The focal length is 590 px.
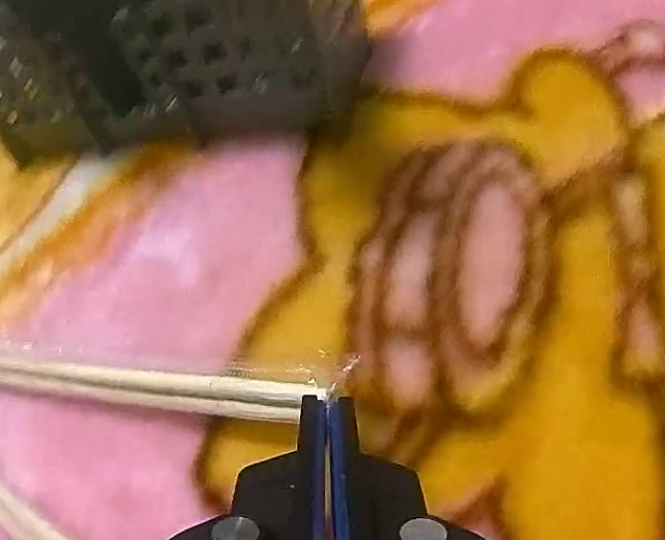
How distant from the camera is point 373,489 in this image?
92 mm

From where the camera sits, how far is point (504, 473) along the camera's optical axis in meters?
0.123

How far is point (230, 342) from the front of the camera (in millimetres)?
165

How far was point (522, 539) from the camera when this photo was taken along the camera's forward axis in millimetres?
113

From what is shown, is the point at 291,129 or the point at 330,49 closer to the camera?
the point at 330,49

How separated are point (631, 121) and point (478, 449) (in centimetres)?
12.1

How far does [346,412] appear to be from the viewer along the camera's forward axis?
117 mm

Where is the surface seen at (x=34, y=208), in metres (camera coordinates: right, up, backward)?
(-0.131, 0.027, -0.234)

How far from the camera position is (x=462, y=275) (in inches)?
6.22

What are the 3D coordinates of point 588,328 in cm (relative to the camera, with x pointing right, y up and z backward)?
(6.5, -1.5, -13.8)

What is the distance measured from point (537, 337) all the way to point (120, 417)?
117 mm

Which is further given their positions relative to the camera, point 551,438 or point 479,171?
point 479,171

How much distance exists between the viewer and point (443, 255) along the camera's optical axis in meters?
0.164

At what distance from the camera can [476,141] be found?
0.187 meters

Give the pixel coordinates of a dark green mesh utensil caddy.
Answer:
[157, 16]

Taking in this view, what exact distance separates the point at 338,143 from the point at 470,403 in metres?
0.106

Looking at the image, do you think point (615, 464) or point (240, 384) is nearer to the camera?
point (615, 464)

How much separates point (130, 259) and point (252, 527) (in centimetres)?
13.7
